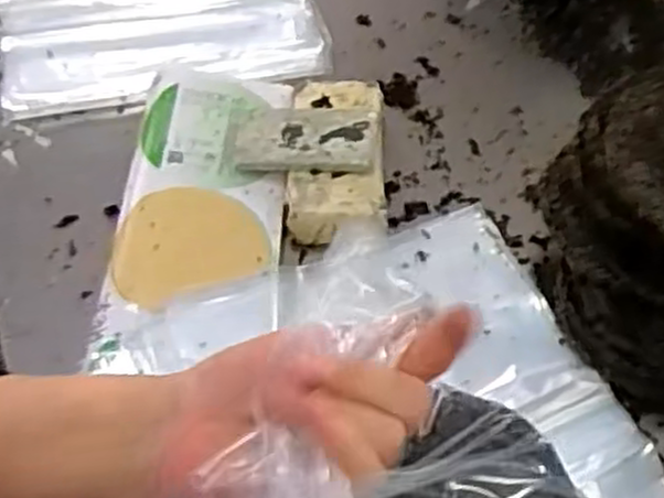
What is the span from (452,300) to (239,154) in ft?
0.927

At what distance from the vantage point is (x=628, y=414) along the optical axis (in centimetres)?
82.8

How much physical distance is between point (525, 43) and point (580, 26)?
87 millimetres

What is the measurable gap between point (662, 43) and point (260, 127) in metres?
0.596

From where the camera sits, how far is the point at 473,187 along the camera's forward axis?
994mm

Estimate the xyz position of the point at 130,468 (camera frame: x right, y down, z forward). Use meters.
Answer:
(-0.077, 0.085, 0.359)

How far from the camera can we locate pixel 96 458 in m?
0.365

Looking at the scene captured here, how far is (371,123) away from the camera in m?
0.951

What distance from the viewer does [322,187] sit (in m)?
0.932

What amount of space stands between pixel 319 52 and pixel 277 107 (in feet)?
0.534

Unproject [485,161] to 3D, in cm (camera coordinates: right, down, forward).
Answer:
(18.6, -10.6, 101.5)

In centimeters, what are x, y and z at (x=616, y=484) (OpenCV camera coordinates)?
(26.2, 21.7, 78.2)

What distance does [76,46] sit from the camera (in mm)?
1127

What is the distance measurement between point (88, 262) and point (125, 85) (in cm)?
25.7

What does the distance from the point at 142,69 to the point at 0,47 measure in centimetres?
19.0

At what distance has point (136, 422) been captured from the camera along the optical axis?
0.366 m

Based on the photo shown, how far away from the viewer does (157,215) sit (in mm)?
903

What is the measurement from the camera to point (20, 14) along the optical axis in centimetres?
116.6
